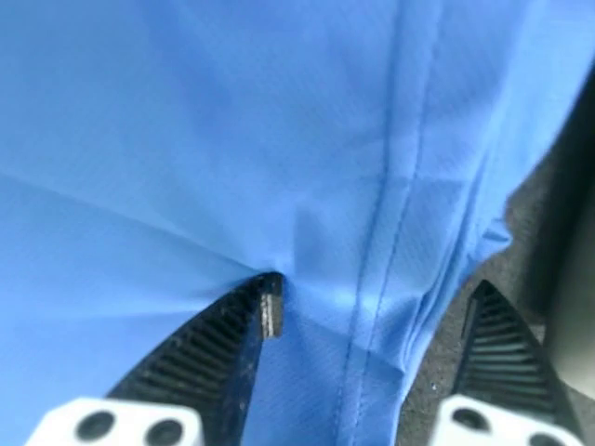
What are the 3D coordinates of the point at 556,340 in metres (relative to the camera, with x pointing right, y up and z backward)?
(0.073, -0.035, -0.125)

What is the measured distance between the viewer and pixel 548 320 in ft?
0.411

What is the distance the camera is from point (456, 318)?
12.5cm

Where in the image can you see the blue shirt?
(231, 139)

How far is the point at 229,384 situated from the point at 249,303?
2.6 cm

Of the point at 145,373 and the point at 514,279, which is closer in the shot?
the point at 145,373

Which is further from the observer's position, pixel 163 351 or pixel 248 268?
pixel 248 268

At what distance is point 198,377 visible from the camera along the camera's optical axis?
89 mm

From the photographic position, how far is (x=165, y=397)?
0.273 ft

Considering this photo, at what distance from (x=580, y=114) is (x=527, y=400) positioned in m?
0.072

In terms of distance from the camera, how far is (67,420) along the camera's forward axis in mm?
73

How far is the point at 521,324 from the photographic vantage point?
98mm

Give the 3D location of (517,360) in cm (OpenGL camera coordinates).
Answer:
(4.4, -2.9, -9.0)

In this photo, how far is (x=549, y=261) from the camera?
0.397ft

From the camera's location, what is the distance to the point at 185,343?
0.096m

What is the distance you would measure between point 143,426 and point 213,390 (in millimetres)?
17

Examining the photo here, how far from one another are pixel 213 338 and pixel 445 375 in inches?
3.10

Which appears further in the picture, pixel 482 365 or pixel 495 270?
pixel 495 270
